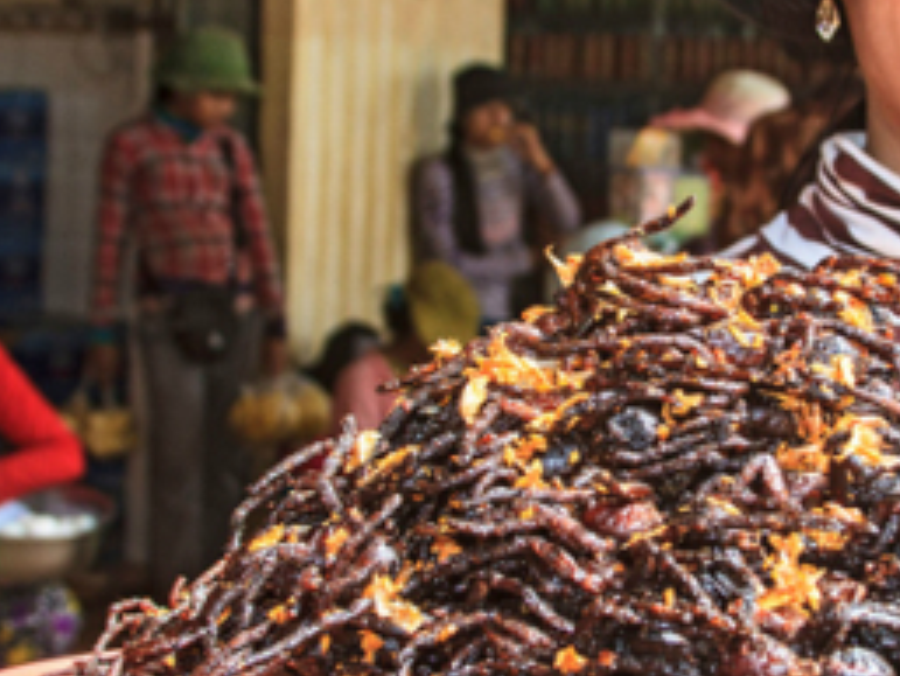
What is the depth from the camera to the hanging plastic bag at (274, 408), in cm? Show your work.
Opposite edges: (230, 409), (331, 409)
Actual size across the view ≈ 36.7 cm
Size in the image = 331 − 230 = 101 px
Focal length ≈ 1650 px
Distance = focal length × actual size ÷ size in the image = 1650 × 36.7 ÷ 101 = 599.6 cm
